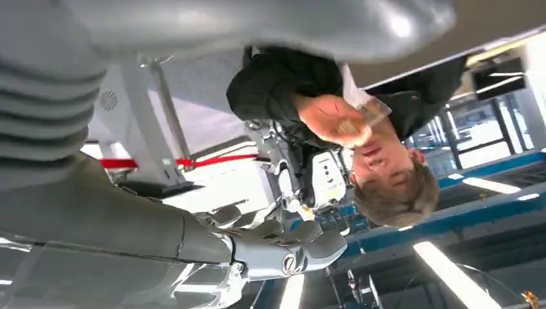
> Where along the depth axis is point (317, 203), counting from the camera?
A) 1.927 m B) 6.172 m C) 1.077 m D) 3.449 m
A) 1.927 m
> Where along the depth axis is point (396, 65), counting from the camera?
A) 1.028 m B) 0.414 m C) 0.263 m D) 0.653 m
C) 0.263 m
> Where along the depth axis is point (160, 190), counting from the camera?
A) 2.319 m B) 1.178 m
B) 1.178 m
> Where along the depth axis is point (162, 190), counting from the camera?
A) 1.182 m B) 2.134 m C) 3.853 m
A) 1.182 m
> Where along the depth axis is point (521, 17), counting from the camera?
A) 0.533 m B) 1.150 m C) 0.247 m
C) 0.247 m
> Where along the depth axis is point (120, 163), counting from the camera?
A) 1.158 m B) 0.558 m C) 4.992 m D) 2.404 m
A) 1.158 m
